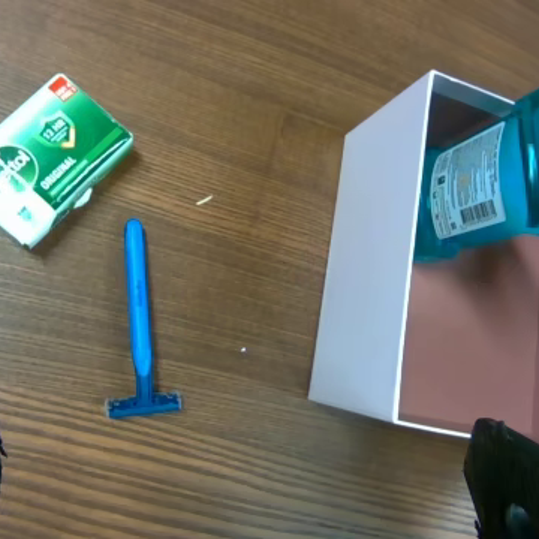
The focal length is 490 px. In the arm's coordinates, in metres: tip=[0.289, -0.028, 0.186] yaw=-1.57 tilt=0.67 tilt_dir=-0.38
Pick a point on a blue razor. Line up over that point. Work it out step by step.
Blue razor: at (150, 403)
Going straight down, the gripper lands at: (136, 381)
Gap right in the image ≈ 0.008 m
Gap up in the image ≈ -0.013 m
Image right, in the arm's axes = (cos(yaw), sin(yaw)) = (cos(-1.57), sin(-1.57)) = (0.001, -1.000)
Image up, in the arm's axes = (-sin(yaw), cos(yaw)) = (1.000, 0.001)
Move = gap right · image right + gap up · image up = 0.008 · (0.001, -1.000) + (-0.013) · (1.000, 0.001) = (-0.013, -0.008) m
Target = tip + move = (0.289, -0.028) + (-0.013, -0.008) = (0.276, -0.036) m
Length of the move = √((-0.013)² + (-0.008)²) = 0.015 m
Lined up to begin with (within 0.02 m)? 0.015 < 0.02, so yes
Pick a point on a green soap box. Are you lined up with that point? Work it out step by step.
Green soap box: at (33, 166)
Going straight down, the gripper lands at: (136, 381)
Gap right in the image ≈ -0.061 m
Gap up in the image ≈ 0.113 m
Image right, in the arm's axes = (cos(yaw), sin(yaw)) = (cos(-1.57), sin(-1.57)) = (0.001, -1.000)
Image up, in the arm's axes = (-sin(yaw), cos(yaw)) = (1.000, 0.001)
Move = gap right · image right + gap up · image up = -0.061 · (0.001, -1.000) + 0.113 · (1.000, 0.001) = (0.113, 0.061) m
Target = tip + move = (0.289, -0.028) + (0.113, 0.061) = (0.402, 0.033) m
Length of the move = √(0.113² + 0.061²) = 0.128 m
Lined up (within 0.02 m)? 0.128 ≥ 0.02, so no
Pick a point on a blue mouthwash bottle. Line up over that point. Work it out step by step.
Blue mouthwash bottle: at (515, 181)
Going straight down, the gripper lands at: (136, 381)
Gap right in the image ≈ 0.185 m
Gap up in the image ≈ 0.107 m
Image right, in the arm's axes = (cos(yaw), sin(yaw)) = (cos(-1.57), sin(-1.57)) = (0.001, -1.000)
Image up, in the arm's axes = (-sin(yaw), cos(yaw)) = (1.000, 0.001)
Move = gap right · image right + gap up · image up = 0.185 · (0.001, -1.000) + 0.107 · (1.000, 0.001) = (0.107, -0.185) m
Target = tip + move = (0.289, -0.028) + (0.107, -0.185) = (0.396, -0.213) m
Length of the move = √(0.107² + (-0.185)²) = 0.214 m
Lined up to begin with (within 0.02 m)? 0.214 ≥ 0.02, so no
